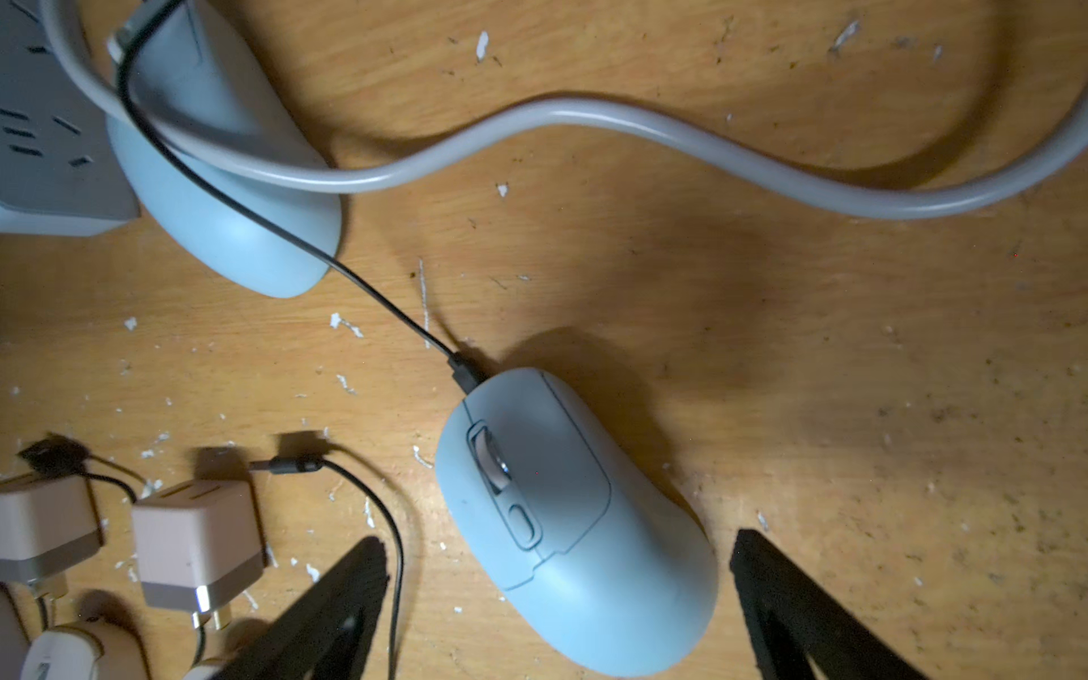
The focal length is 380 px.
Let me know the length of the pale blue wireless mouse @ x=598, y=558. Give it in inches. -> 3.9
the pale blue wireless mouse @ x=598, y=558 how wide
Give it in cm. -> 5.4
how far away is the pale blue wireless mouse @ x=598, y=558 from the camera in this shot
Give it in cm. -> 10.7
